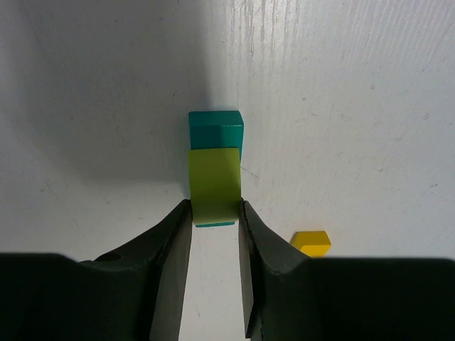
(1) Suppose the small yellow block at column 313, row 243 and the teal block at column 214, row 129 were shifted, keeping their distances from the camera, so it looked straight through both. Which would be in front, the small yellow block at column 313, row 243 or the teal block at column 214, row 129?
A: the small yellow block B: the teal block
Solution: B: the teal block
(2) Which side of the teal block at column 214, row 129 is the small yellow block at column 313, row 243 not on, right or left?
A: right B: left
Solution: B: left
(3) If a reach ended at the yellow-green block at column 214, row 168 instead of the small yellow block at column 313, row 243, which way must the arm go to fix it, left or right?
A: right B: left
Solution: A: right
